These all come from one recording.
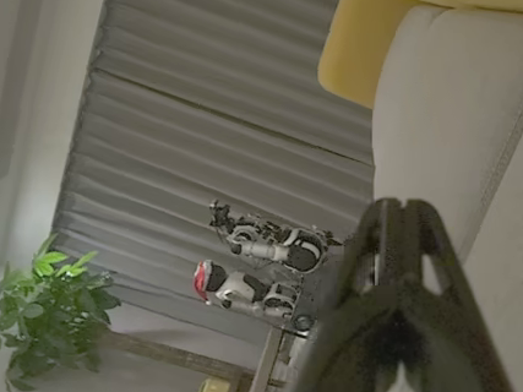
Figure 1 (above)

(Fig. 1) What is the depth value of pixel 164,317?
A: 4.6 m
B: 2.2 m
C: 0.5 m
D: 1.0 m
A
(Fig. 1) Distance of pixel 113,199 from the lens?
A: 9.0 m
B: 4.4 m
B
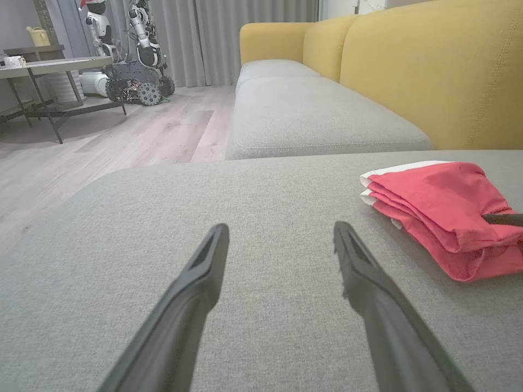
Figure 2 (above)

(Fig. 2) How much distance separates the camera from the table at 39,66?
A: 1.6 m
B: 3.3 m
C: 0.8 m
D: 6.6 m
A
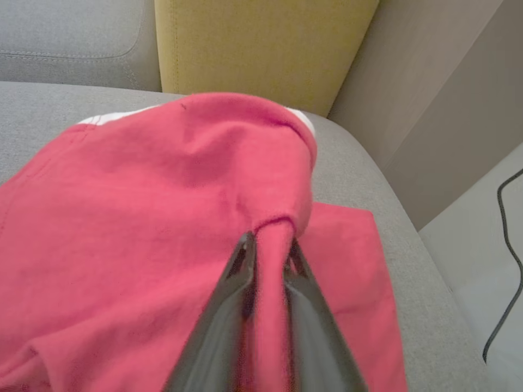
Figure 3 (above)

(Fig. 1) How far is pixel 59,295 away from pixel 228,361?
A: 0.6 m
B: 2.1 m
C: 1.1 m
C
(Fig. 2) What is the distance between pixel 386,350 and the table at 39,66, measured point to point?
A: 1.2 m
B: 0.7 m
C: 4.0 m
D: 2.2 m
D
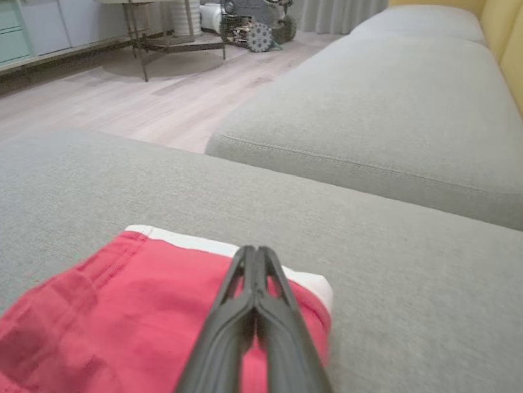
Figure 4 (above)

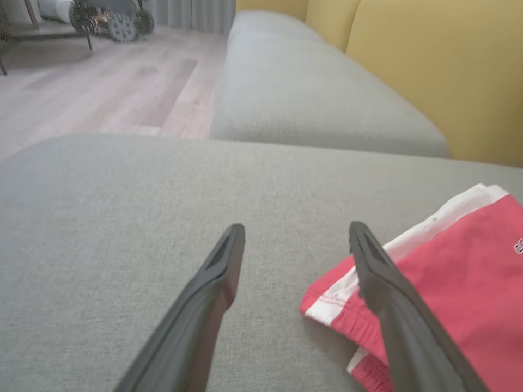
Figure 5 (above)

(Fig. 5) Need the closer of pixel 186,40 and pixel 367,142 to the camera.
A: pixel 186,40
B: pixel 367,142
B
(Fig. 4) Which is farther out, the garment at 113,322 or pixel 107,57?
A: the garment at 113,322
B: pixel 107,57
B
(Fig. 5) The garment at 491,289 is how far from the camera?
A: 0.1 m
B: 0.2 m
B
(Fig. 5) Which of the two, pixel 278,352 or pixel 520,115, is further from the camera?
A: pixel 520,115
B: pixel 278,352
A
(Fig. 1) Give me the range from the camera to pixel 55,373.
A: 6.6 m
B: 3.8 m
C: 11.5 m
B
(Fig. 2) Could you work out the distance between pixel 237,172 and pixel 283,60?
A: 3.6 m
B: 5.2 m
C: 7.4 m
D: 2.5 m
D
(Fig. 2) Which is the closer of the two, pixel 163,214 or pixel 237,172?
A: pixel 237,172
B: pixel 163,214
B
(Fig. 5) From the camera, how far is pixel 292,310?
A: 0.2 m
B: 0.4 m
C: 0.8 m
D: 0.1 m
A
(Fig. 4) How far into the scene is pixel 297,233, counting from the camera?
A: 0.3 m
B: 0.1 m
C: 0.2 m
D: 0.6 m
A
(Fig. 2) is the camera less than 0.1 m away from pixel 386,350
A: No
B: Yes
B
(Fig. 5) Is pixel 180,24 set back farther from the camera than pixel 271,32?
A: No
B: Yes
B
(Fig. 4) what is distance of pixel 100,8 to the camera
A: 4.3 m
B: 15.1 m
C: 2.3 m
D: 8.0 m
C
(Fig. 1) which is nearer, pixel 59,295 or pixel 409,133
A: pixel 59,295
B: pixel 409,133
B
